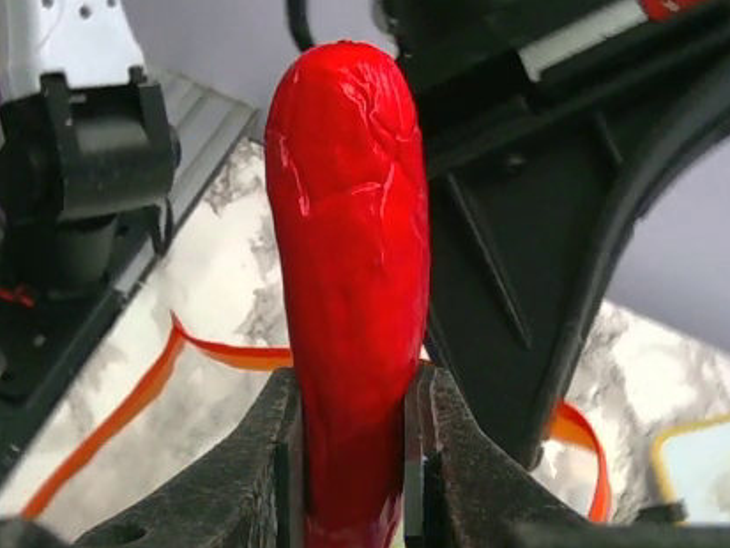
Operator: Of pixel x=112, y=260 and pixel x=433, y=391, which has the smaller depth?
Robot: pixel x=433, y=391
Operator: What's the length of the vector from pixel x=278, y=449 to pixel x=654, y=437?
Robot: approximately 0.567m
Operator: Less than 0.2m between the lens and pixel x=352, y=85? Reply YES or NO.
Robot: YES
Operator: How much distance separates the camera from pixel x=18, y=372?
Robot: approximately 0.434m
